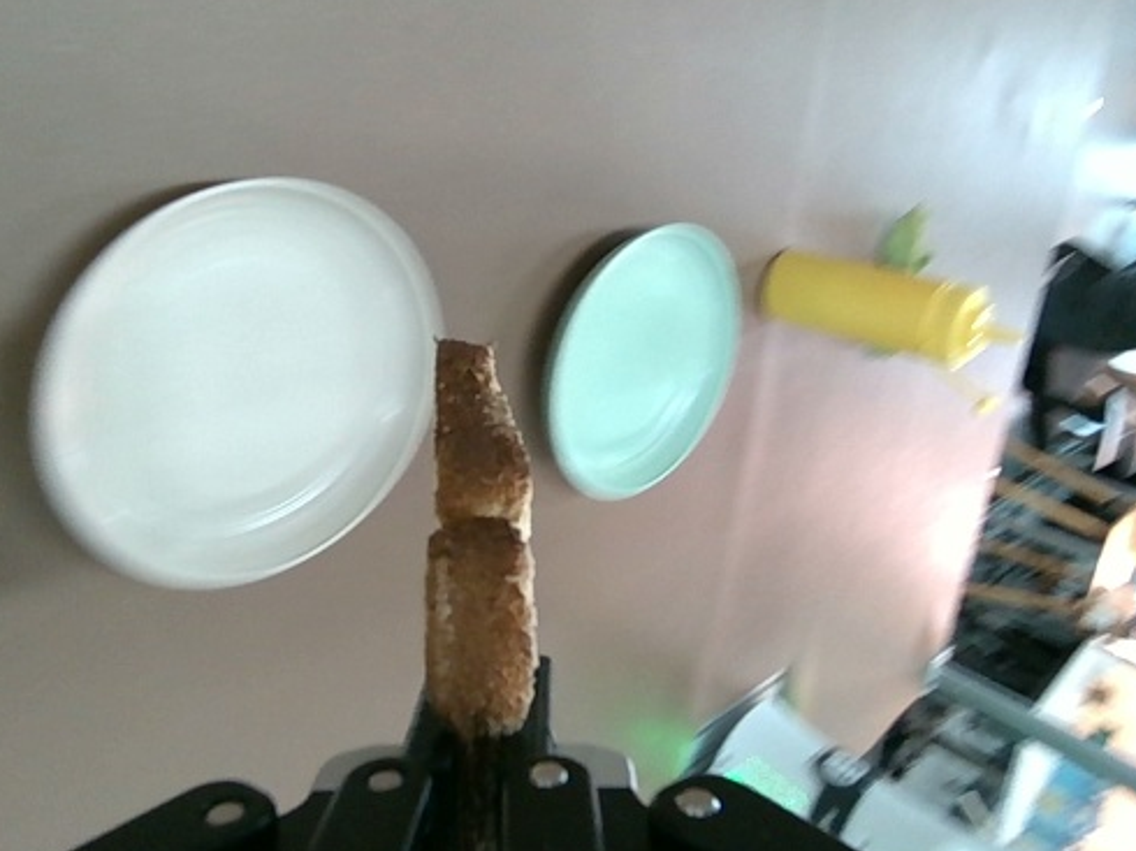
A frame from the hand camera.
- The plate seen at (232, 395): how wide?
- Roughly 8.1 in
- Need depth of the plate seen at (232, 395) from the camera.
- Roughly 16.6 in
